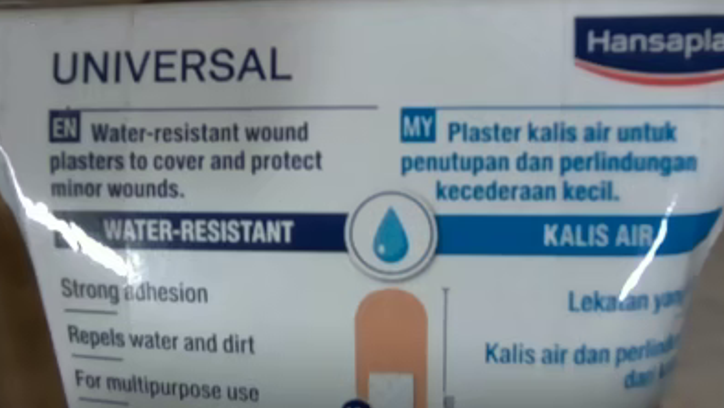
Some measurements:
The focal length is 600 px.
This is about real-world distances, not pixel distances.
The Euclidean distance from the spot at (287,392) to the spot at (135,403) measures 1.7 cm.
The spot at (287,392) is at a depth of 6.3 cm.
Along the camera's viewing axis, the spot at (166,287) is 6.1 cm out.
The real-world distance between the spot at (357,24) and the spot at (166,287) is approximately 3.2 cm.
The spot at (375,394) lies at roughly 6.2 cm from the camera.
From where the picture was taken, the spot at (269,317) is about 6.1 cm away.
